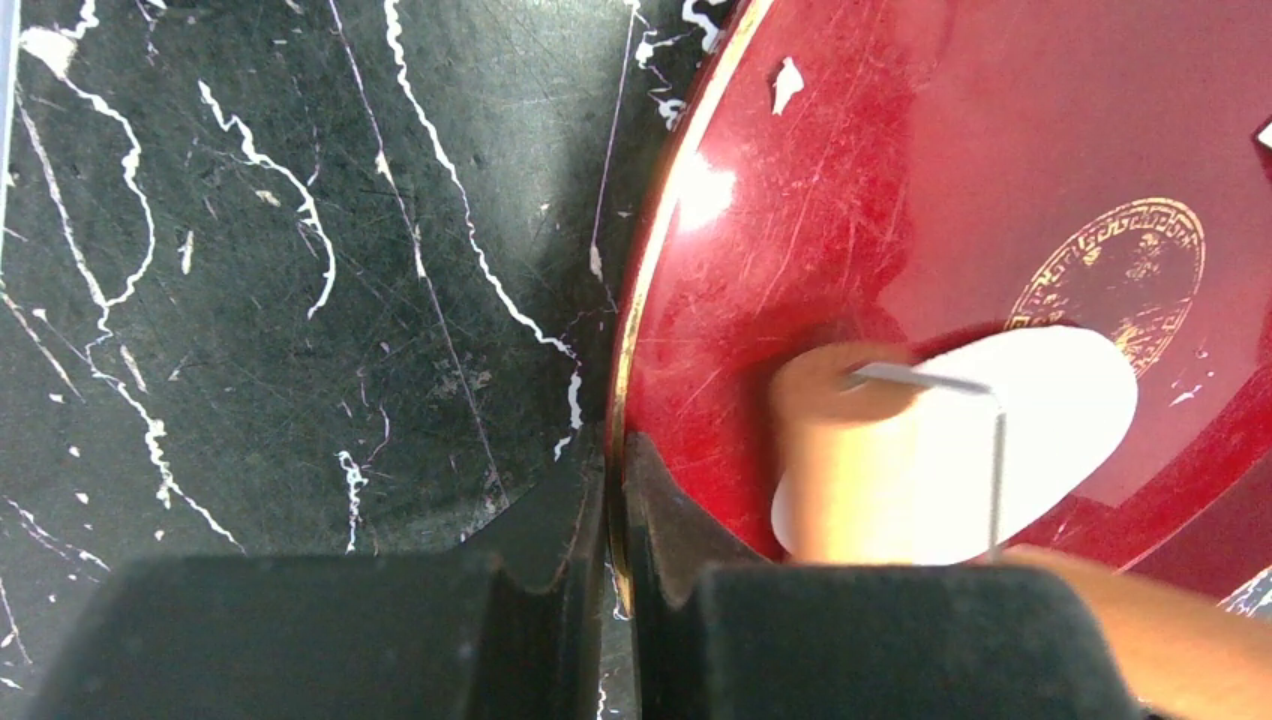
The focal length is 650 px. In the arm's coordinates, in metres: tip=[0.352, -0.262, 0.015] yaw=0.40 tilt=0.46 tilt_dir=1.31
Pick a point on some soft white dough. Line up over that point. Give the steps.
Soft white dough: at (1058, 374)
Going straight down, the gripper lands at: (612, 440)
Offset right in the picture: about 0.127 m
Offset up in the picture: about -0.002 m
Picture right, in the arm's axes = (cos(yaw), sin(yaw)) = (cos(0.40), sin(0.40)) = (0.921, 0.389)
Picture up, in the arm's axes = (-sin(yaw), cos(yaw)) = (-0.389, 0.921)
Move = offset right * picture right + offset up * picture up = 0.127 * (0.921, 0.389) + (-0.002) * (-0.389, 0.921) = (0.118, 0.048) m
Target = tip + move = (0.352, -0.262) + (0.118, 0.048) = (0.470, -0.214) m
Distance to move = sqrt(0.118^2 + 0.048^2) = 0.127 m
Lined up before the move (within 0.02 m)? 0.127 >= 0.02, so no
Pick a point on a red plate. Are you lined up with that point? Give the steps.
Red plate: at (1004, 176)
Going straight down, the gripper lands at: (612, 440)
Offset right in the picture: about 0.092 m
Offset up in the picture: about 0.055 m
Picture right, in the arm's axes = (cos(yaw), sin(yaw)) = (cos(0.40), sin(0.40)) = (0.921, 0.389)
Picture up, in the arm's axes = (-sin(yaw), cos(yaw)) = (-0.389, 0.921)
Move = offset right * picture right + offset up * picture up = 0.092 * (0.921, 0.389) + 0.055 * (-0.389, 0.921) = (0.063, 0.086) m
Target = tip + move = (0.352, -0.262) + (0.063, 0.086) = (0.415, -0.176) m
Distance to move = sqrt(0.063^2 + 0.086^2) = 0.107 m
Lined up (within 0.02 m)? 0.107 >= 0.02, so no
